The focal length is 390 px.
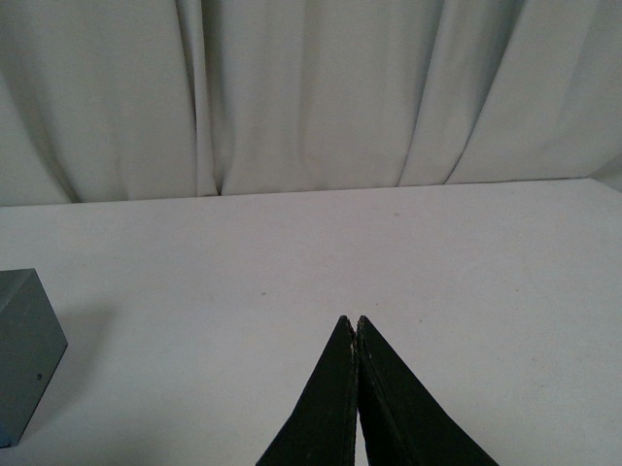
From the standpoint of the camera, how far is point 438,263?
1.478ft

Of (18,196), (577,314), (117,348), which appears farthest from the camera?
(18,196)

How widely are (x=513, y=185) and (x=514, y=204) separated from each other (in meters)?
0.081

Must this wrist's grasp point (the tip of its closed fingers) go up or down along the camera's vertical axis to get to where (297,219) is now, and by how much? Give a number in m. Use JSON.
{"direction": "up", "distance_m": 0.047}

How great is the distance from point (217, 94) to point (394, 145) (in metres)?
0.264

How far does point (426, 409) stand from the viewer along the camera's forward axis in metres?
0.066

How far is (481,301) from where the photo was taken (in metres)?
0.392

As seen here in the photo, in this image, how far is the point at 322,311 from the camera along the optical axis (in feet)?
1.237

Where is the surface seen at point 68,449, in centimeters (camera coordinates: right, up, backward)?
(-16.1, -14.1, -25.5)

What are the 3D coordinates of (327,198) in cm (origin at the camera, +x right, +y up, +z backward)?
(2.4, 6.0, -59.9)

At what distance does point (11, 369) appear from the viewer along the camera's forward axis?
0.255 metres

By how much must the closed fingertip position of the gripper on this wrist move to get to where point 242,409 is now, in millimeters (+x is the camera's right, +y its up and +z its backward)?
(-58, -103, -181)

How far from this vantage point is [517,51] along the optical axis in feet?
1.608

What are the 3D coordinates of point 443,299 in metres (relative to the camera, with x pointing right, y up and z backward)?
(0.135, -0.063, -0.395)

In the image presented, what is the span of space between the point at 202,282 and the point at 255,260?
0.067 metres

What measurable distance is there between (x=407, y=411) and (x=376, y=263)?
38.8 centimetres

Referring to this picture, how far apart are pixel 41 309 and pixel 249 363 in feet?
0.540

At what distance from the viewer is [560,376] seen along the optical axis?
12.23 inches

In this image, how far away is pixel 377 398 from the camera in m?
0.070

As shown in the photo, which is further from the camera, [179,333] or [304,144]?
[304,144]

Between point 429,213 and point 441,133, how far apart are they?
0.124 m

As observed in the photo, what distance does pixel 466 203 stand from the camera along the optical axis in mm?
585

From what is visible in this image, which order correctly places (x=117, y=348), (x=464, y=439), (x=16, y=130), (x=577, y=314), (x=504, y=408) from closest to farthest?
1. (x=464, y=439)
2. (x=504, y=408)
3. (x=117, y=348)
4. (x=577, y=314)
5. (x=16, y=130)

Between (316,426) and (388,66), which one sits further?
(388,66)

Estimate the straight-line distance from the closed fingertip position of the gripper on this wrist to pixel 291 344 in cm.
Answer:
25.0

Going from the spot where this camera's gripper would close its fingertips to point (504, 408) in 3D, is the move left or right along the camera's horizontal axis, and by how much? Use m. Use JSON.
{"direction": "right", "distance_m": 0.136}
